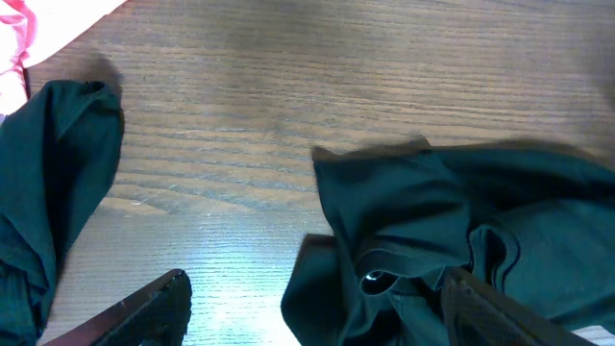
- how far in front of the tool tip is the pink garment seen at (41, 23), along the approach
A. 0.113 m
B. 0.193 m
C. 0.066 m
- B.
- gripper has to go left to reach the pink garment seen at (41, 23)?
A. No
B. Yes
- B.
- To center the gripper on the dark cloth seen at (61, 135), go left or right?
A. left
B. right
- A.
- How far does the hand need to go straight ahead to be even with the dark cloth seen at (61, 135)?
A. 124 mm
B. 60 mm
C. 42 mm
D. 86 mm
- A.
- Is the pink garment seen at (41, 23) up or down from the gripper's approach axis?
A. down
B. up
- B.
